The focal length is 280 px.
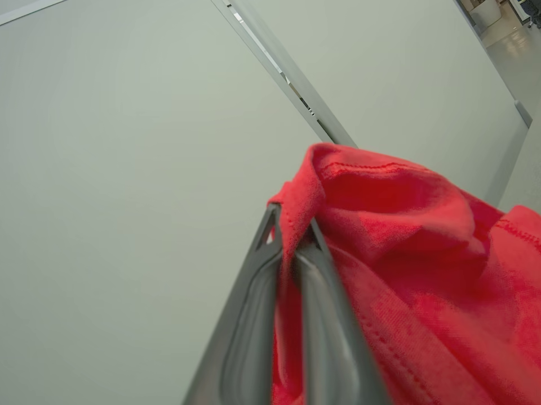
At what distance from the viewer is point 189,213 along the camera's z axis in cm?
52.9

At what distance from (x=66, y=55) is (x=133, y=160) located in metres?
0.218

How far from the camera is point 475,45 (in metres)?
1.073

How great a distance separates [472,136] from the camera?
942 millimetres

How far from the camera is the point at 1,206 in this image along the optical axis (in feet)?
1.330

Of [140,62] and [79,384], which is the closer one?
[79,384]

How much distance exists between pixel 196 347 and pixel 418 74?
1.003 meters

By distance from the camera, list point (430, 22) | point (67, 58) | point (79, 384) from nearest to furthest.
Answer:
point (79, 384), point (67, 58), point (430, 22)

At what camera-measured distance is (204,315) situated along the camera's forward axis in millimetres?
511

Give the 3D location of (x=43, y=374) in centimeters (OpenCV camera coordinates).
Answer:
(-33.9, 25.7, 39.3)

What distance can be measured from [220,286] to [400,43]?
92.4 centimetres

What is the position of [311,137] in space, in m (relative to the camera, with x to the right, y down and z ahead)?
(0.101, -0.158, 0.682)

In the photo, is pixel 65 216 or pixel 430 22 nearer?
pixel 65 216

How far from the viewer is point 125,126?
1.647 feet

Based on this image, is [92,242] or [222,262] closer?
[92,242]

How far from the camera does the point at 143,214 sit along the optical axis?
1.619ft

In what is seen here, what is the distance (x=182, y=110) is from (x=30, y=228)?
322mm

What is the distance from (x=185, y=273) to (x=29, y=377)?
0.871 ft

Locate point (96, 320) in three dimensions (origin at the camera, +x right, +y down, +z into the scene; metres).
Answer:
(-0.278, 0.189, 0.435)

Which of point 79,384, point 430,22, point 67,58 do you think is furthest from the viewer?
point 430,22

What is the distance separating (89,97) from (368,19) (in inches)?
31.74

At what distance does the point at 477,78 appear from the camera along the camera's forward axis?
103.4 cm

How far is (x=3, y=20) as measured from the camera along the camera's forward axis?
474 millimetres
